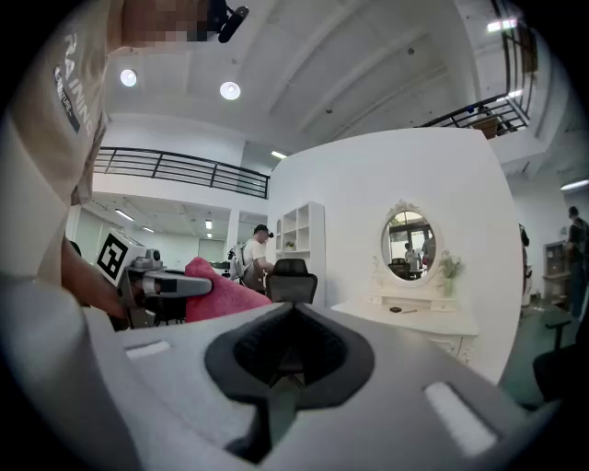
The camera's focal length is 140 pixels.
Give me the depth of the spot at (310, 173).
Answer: 231.7 cm
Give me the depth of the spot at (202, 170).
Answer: 288.3 cm
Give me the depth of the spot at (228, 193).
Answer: 321.5 cm
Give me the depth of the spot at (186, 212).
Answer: 333.9 cm
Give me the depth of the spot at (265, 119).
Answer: 387.9 cm
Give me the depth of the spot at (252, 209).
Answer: 353.9 cm
